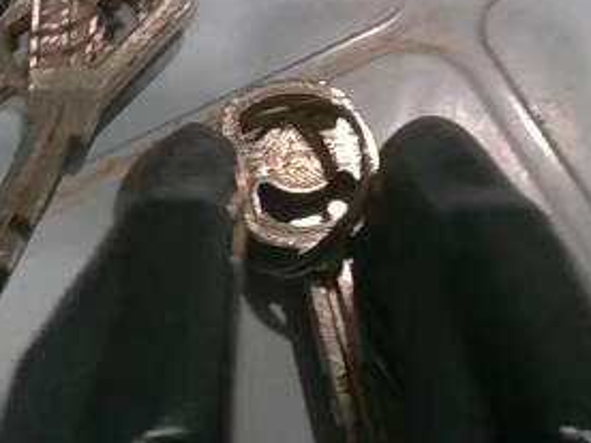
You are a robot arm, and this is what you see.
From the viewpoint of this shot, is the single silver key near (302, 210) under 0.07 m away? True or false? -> false
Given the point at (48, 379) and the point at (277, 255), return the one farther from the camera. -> Looks like the point at (277, 255).
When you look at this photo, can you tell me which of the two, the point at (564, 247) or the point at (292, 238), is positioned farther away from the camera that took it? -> My answer is the point at (292, 238).
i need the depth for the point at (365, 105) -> Roughly 0.117 m from the viewpoint.
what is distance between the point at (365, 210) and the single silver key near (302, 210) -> ~0.008 m
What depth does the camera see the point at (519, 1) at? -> Approximately 0.126 m.
